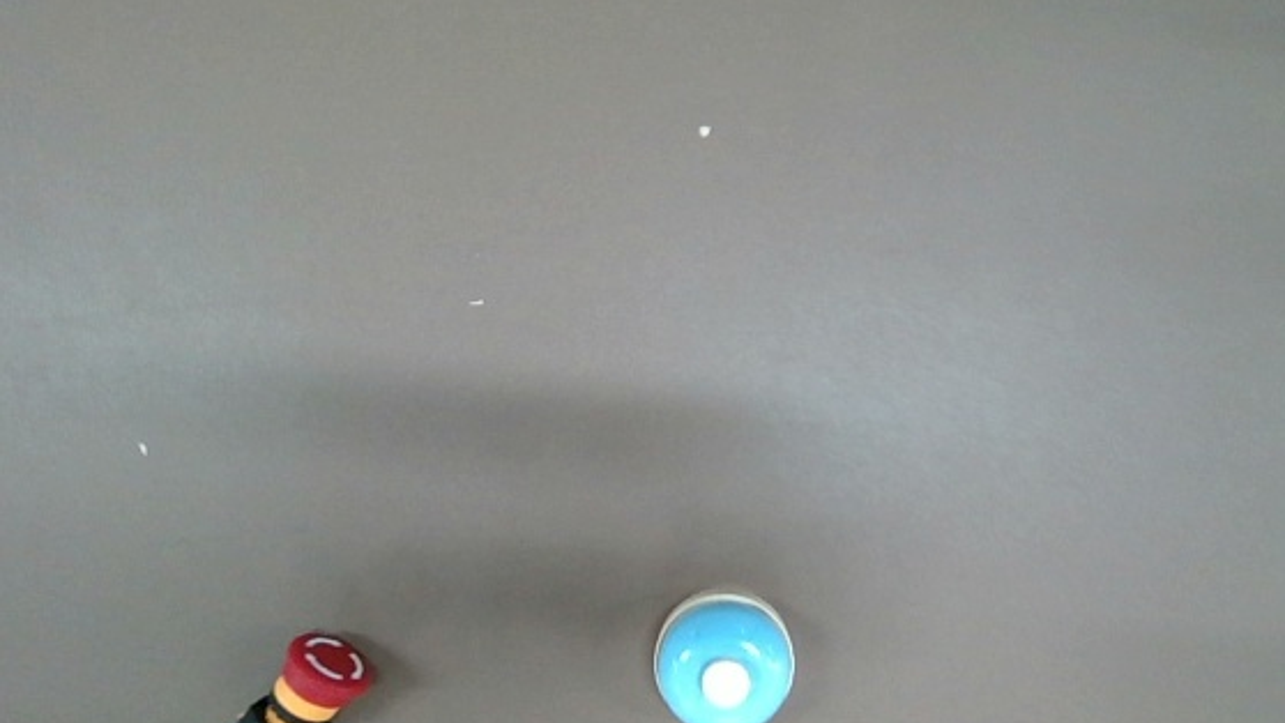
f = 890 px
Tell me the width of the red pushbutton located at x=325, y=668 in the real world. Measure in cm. 3.7 cm
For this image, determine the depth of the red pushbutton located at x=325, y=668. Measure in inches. 15.1 in
